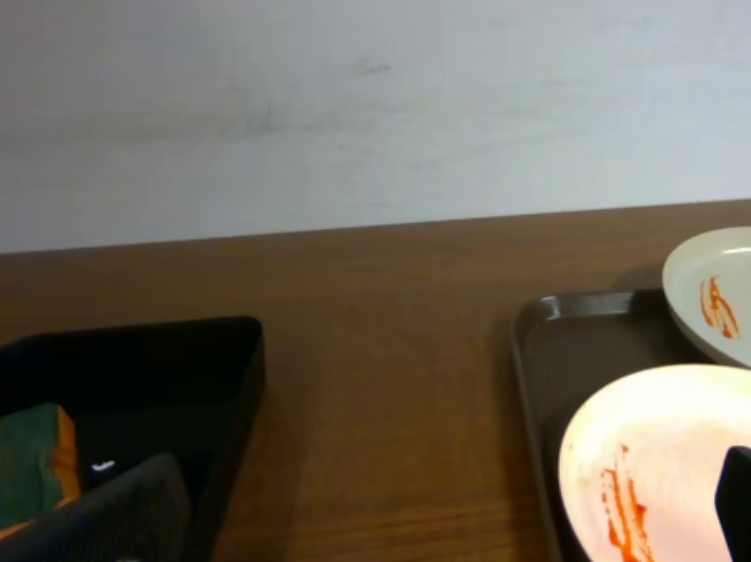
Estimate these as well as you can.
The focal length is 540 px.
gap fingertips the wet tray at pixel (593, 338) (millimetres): 332
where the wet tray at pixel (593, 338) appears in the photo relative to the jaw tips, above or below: above
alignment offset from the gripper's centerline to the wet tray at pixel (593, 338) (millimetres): right by 103, down by 141
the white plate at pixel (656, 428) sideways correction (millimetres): right by 120
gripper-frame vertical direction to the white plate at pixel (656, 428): down
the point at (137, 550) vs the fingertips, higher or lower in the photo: lower
